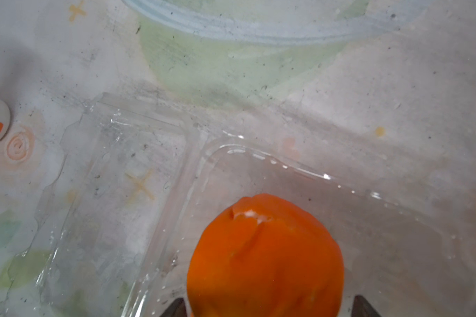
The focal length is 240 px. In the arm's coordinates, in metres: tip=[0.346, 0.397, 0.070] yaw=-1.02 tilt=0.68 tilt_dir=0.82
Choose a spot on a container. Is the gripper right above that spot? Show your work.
Container: at (155, 170)
Spot straight below the gripper: (268, 306)
Gap right in the picture ≈ -0.101 m
Gap up in the picture ≈ 0.067 m
Picture right, in the arm's axes = (cos(yaw), sin(yaw)) = (cos(-1.02), sin(-1.02)) = (0.523, -0.852)
Picture up, in the arm's axes = (-sin(yaw), cos(yaw)) = (0.852, 0.523)
Move = gap right × picture right + gap up × picture up = -0.101 × (0.523, -0.852) + 0.067 × (0.852, 0.523) = (0.004, 0.121) m
New position = tip + move = (0.346, 0.397) + (0.004, 0.121) = (0.350, 0.518) m
Distance to move = √(0.004² + 0.121²) = 0.121 m
Lined up (within 0.02 m)? 0.121 ≥ 0.02, so no
